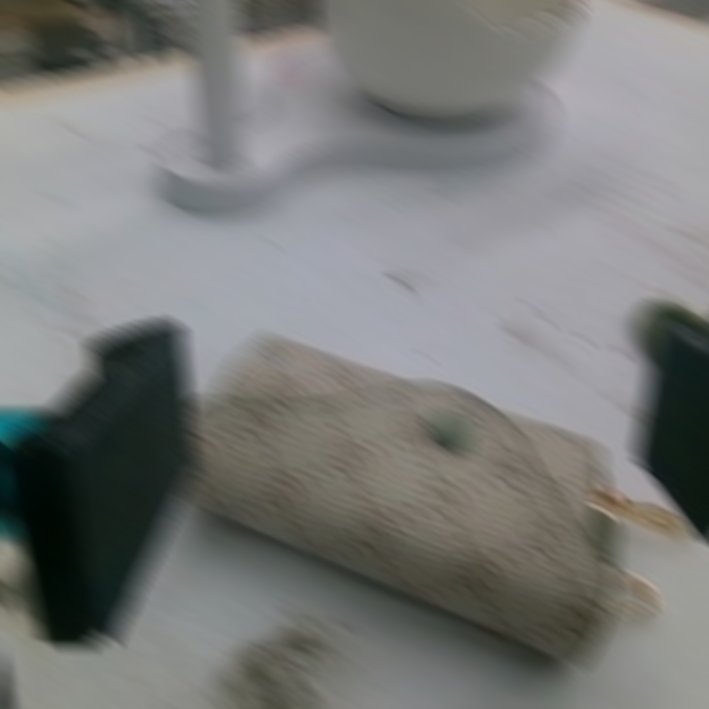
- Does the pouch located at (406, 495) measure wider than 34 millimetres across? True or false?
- true
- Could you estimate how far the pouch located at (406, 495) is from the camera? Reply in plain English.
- The depth is 151 millimetres.
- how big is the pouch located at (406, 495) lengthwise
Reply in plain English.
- Roughly 104 millimetres.
